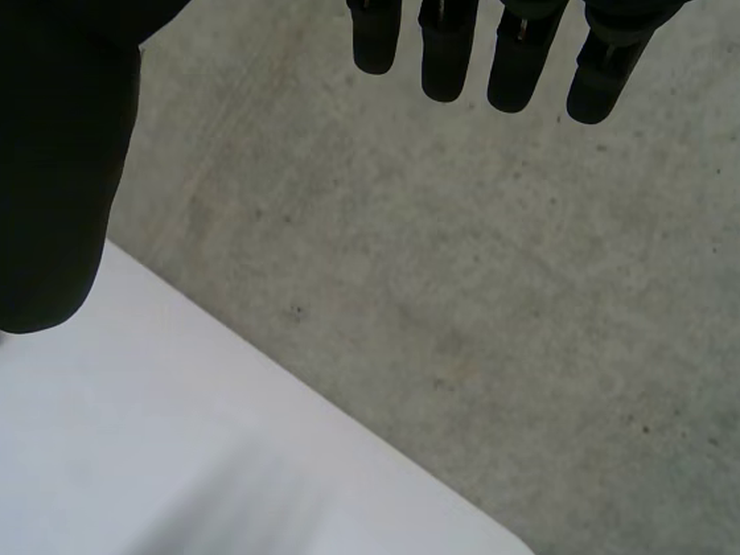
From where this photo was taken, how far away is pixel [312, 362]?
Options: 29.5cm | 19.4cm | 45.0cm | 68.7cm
68.7cm
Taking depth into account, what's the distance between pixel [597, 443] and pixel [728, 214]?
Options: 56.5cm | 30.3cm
30.3cm
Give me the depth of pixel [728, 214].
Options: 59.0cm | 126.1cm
59.0cm
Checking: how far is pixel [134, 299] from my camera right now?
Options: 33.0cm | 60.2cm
60.2cm
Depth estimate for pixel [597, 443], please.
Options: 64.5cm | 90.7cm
64.5cm
